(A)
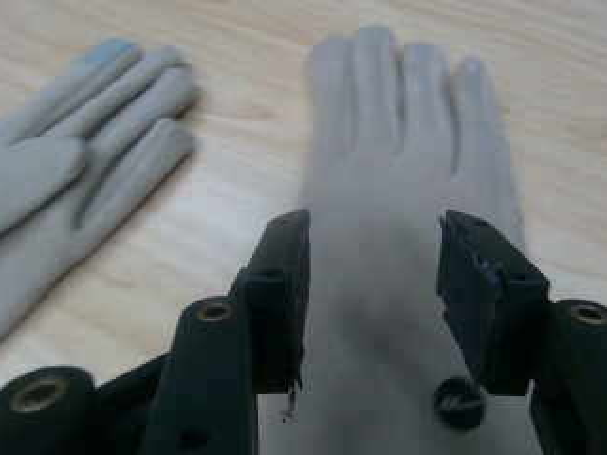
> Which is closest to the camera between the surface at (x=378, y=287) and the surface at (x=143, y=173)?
the surface at (x=378, y=287)
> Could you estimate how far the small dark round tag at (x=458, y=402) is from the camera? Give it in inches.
4.0 inches
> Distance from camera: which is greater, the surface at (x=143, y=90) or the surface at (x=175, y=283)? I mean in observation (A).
the surface at (x=143, y=90)
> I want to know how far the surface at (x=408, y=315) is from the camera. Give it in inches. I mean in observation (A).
4.5 inches
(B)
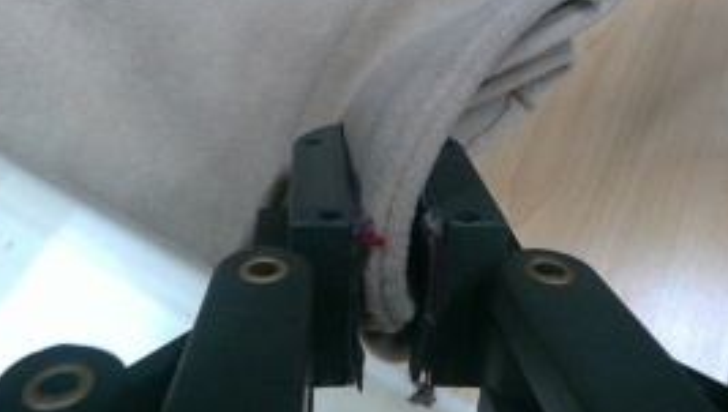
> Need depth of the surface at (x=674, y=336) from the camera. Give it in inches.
11.2 inches
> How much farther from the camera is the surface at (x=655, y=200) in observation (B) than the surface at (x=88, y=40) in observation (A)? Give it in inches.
3.7 inches
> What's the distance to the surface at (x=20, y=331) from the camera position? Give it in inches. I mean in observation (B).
11.0 inches
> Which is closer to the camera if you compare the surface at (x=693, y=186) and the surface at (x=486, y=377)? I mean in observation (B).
the surface at (x=486, y=377)
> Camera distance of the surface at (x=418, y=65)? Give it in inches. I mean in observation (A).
7.7 inches
